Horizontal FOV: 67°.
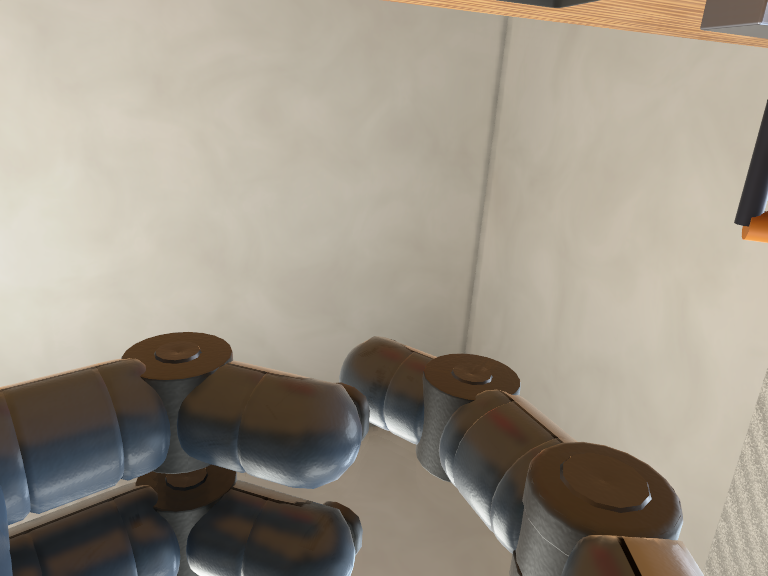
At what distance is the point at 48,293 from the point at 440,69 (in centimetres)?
203.6

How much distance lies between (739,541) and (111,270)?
98.35 inches

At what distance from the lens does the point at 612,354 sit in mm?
2070

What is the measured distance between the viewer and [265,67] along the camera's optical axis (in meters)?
2.480

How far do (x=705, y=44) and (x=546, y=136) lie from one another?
0.816 m

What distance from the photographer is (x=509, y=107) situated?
2.718 m

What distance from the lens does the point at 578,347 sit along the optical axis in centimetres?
226.0

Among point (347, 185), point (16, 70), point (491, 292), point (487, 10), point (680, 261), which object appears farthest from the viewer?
point (491, 292)

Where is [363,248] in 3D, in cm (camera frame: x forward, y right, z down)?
(288.3, -10.3, -19.8)

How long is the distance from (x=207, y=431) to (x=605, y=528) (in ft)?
0.177

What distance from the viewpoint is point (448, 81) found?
2.727 meters

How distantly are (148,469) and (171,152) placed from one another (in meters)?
2.631

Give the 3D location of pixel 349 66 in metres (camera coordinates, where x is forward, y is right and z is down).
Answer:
(2.577, -0.154, -0.991)

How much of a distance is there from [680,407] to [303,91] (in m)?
1.940

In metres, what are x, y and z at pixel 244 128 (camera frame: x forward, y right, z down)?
(2.537, -0.614, -0.702)

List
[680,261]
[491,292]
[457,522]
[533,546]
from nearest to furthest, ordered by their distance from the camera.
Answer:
[533,546] < [680,261] < [457,522] < [491,292]

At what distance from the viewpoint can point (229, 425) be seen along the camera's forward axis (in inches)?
3.13

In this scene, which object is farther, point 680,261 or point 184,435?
point 680,261

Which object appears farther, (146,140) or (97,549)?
(146,140)

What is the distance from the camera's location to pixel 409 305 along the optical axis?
10.053 ft

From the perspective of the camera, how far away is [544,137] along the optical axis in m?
2.446

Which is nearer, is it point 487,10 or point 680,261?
point 487,10

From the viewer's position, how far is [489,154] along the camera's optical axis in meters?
2.910
